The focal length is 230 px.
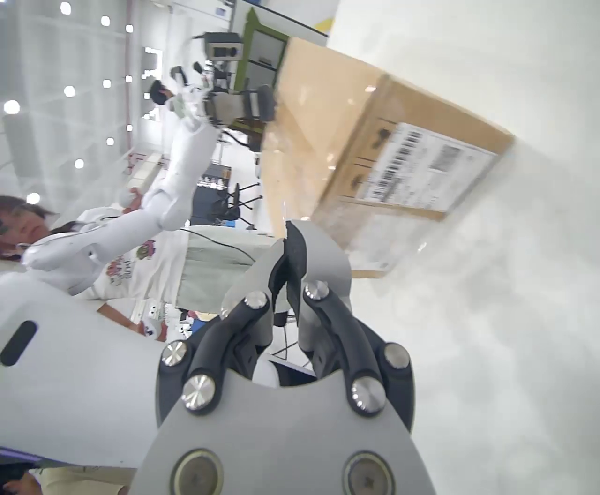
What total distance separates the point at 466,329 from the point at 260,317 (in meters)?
0.255

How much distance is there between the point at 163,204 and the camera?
1.939 ft

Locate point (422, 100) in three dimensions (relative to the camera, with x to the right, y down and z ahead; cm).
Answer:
(9.3, -9.7, 15.0)

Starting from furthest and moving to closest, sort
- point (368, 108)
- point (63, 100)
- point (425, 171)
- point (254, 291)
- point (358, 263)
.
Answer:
point (63, 100) → point (358, 263) → point (425, 171) → point (368, 108) → point (254, 291)

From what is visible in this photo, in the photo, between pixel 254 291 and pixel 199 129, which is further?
pixel 199 129

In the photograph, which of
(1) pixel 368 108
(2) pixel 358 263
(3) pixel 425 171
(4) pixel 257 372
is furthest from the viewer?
(4) pixel 257 372

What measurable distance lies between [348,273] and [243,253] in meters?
0.808

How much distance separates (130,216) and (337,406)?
2.215 feet

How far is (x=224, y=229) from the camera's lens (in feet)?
3.015

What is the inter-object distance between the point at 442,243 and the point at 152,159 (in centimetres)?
727.7

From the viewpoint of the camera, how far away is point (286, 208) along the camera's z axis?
29.7 cm

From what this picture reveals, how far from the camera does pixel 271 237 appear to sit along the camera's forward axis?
3.146ft

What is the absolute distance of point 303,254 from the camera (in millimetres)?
98

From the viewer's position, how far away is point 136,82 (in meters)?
5.289

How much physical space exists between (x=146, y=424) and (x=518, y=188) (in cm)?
57.5

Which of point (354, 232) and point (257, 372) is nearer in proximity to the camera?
point (354, 232)

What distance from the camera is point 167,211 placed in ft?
1.924

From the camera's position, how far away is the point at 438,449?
0.755ft

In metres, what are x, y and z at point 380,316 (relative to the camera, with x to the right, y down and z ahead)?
(0.139, 0.126, 0.343)

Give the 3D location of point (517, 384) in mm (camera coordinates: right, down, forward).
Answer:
(201, 132, 172)

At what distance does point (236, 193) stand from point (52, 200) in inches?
148.35

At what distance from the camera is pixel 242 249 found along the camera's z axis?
2.868 feet

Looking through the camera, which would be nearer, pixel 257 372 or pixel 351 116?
pixel 351 116
